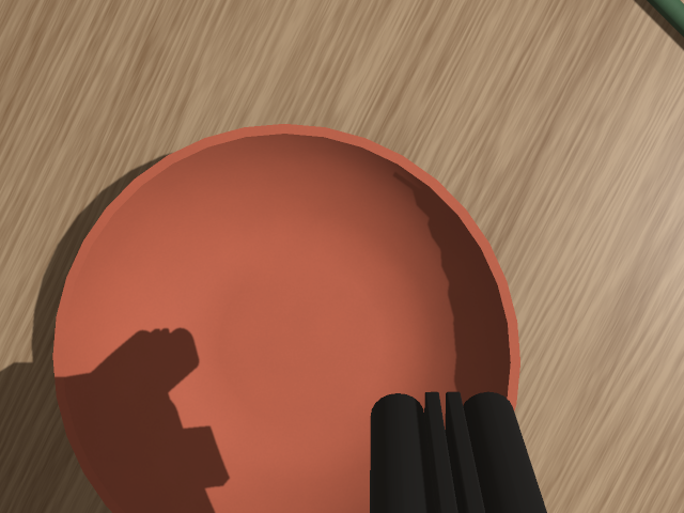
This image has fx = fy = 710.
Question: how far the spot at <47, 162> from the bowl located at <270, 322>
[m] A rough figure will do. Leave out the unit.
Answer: 0.10

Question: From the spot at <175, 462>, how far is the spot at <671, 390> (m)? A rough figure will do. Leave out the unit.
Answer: 0.17

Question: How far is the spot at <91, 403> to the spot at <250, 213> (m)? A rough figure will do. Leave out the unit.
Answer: 0.08

